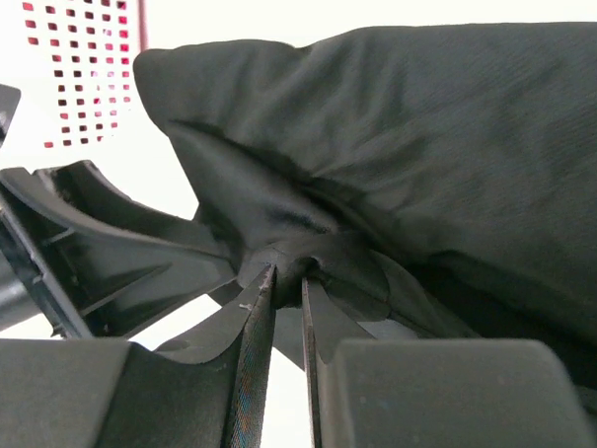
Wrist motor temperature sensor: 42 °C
- Of the spot at (494, 172) and the spot at (360, 292), which has the smaller depth?
- The spot at (494, 172)
- Which is closer to where the photo was taken from, the spot at (114, 42) or the black t-shirt @ (454, 137)?
- The black t-shirt @ (454, 137)
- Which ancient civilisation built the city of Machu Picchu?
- Machu Picchu was built by the Inca civilisation in the fifteenth century.
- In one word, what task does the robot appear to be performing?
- Folding
- depth of the spot at (118, 257)
- 20.2 cm
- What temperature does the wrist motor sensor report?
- The wrist motor sensor reports a temperature of 42 °C.
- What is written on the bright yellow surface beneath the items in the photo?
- The surface beneath the items is white rather than bright yellow, and no writing is visible on it.
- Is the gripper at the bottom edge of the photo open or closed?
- The gripper appears to be closed, with its fingertips nearly touching each other.
- Give the depth of the spot at (482, 265) relative to the camera.
- 15.4 cm
